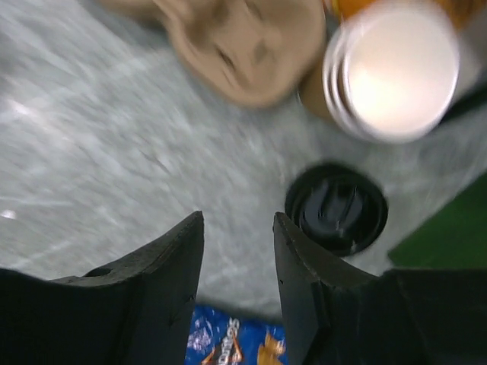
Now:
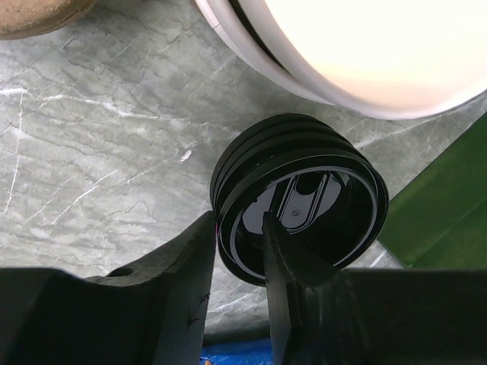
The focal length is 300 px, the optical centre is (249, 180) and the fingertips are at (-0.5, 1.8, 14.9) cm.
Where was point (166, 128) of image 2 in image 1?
[274, 161]
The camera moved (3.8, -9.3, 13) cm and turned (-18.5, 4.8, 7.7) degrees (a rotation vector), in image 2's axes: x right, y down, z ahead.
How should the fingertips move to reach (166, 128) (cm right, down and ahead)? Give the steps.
Match in image 1: (274, 161)
Lens distortion: small
Without the rotation = (274, 161) rotated by (18.5, -4.8, -7.7) degrees = (240, 57)
Shift in x = 240 − 166 = 74 px
Pixels from centre = 240 − 249 = -9 px
Depth = (focal length × move right − pixels from centre × move ahead) / shift = (300 × 3.8 − (-9) × 13) / 74 = (1140 − (-117)) / 74 = 1257 / 74 = 17.0 cm
Right of the camera = (x − centre x) × depth / focal length = (166 − 249) × 17.0 / 300 = -4.7 cm
Down from the camera = (y − centre y) × depth / focal length = (128 − 180) × 17.0 / 300 = -2.9 cm
From the fingertips = (right, down, depth) − fingertips = (-4.7, -2.9, 17.0) − (-0.5, 1.8, 14.9) = (-4.2, -4.7, 2.1) cm
Between the fingers? no
